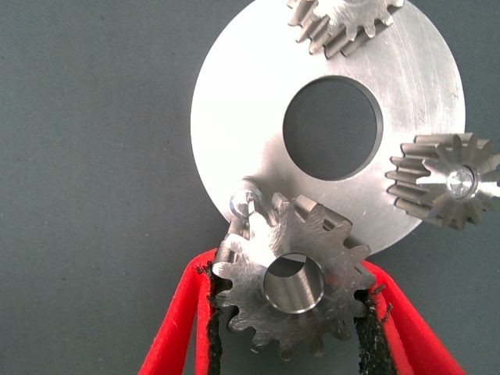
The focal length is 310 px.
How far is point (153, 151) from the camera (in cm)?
15.1
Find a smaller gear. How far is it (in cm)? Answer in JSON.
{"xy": [337, 25], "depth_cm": 11.7}
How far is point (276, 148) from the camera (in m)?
0.150
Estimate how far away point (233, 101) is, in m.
0.144
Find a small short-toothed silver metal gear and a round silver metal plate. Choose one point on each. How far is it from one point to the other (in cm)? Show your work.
Small short-toothed silver metal gear: at (447, 176), depth ~ 13.2 cm
Round silver metal plate: at (255, 68), depth ~ 14.2 cm
Offset across the image ~ 9.8 cm
Depth offset = 14.2 - 13.2 = 1.0 cm
Total distance = sqrt(offset across the image**2 + depth offset**2) = sqrt(9.8**2 + 1.0**2) = 9.9 cm
